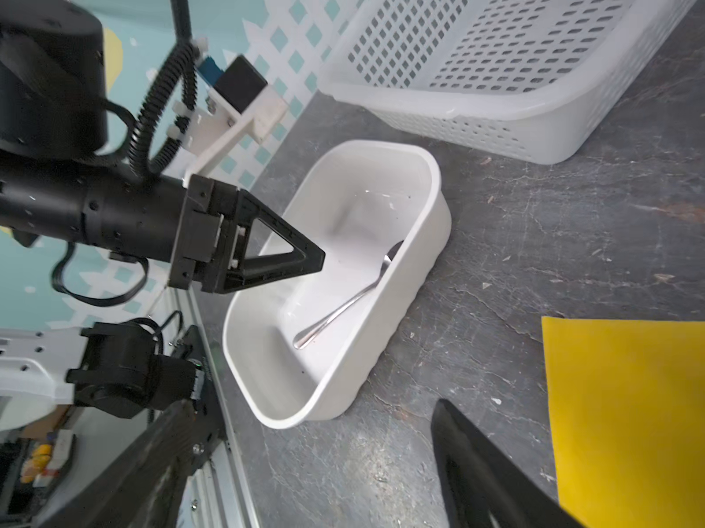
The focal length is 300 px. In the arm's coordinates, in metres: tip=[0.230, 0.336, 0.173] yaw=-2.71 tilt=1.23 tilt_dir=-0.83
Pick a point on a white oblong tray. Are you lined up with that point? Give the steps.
White oblong tray: pixel (367, 200)
Where the gripper would land if lowered straight down: (466, 455)
Offset right in the image ≈ -0.035 m
Offset up in the image ≈ 0.235 m
Image right, in the arm's axes = (cos(yaw), sin(yaw)) = (cos(-2.71), sin(-2.71)) = (-0.908, -0.418)
Image up, in the arm's axes = (-sin(yaw), cos(yaw)) = (0.418, -0.908)
Move = offset right × image right + offset up × image up = -0.035 × (-0.908, -0.418) + 0.235 × (0.418, -0.908) = (0.130, -0.199) m
Goal = tip + move = (0.230, 0.336) + (0.130, -0.199) = (0.360, 0.137) m
Distance to move = √(0.130² + (-0.199)²) = 0.238 m
Lined up (within 0.02 m)? 0.238 ≥ 0.02, so no
